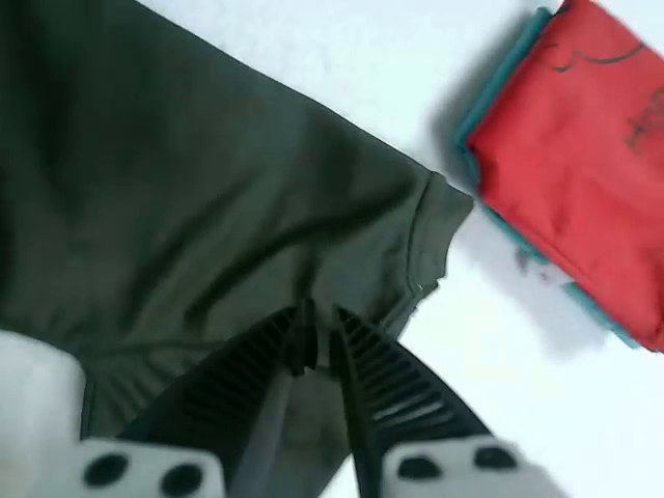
Q1. How far away from the viewer does point (602, 416) sit? I need it in m.
A1. 0.287 meters

Q2. How far away from the viewer does point (114, 148) sit? I need it in m.
A2. 0.213 meters

Q3. How far away from the viewer does point (141, 48) sit? I need it in m.
A3. 0.219 meters

Q4. How far away from the viewer does point (384, 63) sit? I need it in m.
A4. 0.258 meters

Q5. How far away from the viewer does point (51, 282) sit? I need it in m.
A5. 0.203 meters

Q6. How far away from the viewer does point (49, 54) sit? I need it in m.
A6. 0.208 meters

Q7. is point (426, 301) further away than 0.1 meters from cam
Return a boolean.
A7. true

Q8. How far are point (384, 63) and point (141, 48) from each other? I need it in m.
A8. 0.123 meters

